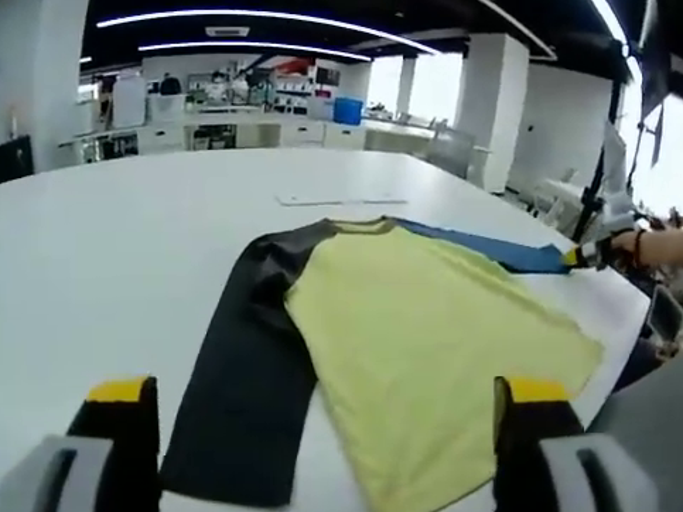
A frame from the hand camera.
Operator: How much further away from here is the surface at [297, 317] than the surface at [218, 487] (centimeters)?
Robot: 16
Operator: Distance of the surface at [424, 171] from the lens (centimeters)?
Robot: 104
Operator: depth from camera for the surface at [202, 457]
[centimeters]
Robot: 15
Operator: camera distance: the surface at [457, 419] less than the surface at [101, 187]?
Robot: yes
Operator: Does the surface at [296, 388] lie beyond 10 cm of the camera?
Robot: yes
